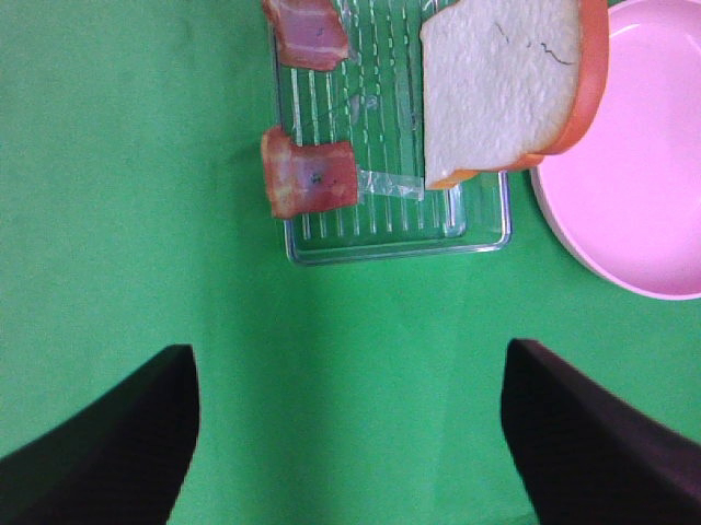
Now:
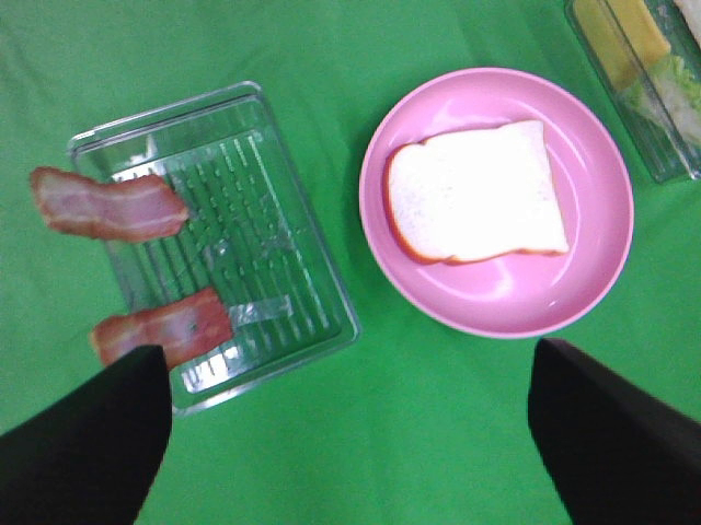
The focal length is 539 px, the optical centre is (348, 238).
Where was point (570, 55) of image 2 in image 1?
out of view
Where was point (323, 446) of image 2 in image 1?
[412, 344]
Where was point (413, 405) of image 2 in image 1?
[511, 331]
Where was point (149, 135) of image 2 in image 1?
out of view
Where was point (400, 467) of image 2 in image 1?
[479, 387]
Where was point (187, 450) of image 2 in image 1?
[277, 304]
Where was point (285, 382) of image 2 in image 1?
[393, 267]
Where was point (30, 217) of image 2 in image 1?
out of view
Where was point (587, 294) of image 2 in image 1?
out of view
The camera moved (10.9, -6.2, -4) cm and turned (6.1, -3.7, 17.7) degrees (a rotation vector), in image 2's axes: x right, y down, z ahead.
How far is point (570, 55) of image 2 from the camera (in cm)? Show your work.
In image 1: out of view, so can't triangulate
Estimated depth ≈ 46.2 cm
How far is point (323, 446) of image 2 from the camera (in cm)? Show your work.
In image 1: (412, 344)
Lens distortion: small
Without the rotation = (412, 344) rotated by (-6.1, 3.7, -17.7) degrees = (489, 375)
Parallax in x = 489 - 323 = 166 px
Pixels from centre = 489 - 348 = 141 px
Depth = (focal length × move right - pixels from centre × move ahead) / parallax = (539 × 10.9 - 141 × (-4)) / 166 = (5875.1 - (-564)) / 166 = 6439.1 / 166 = 38.8 cm
